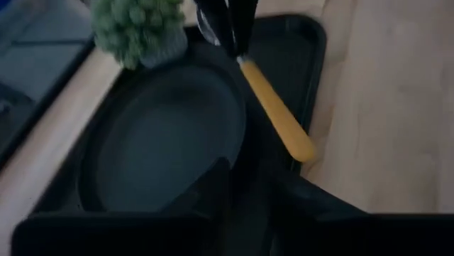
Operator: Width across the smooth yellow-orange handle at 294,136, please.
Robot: 1.6 cm
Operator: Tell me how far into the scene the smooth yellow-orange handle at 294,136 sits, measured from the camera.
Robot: 17.7 cm
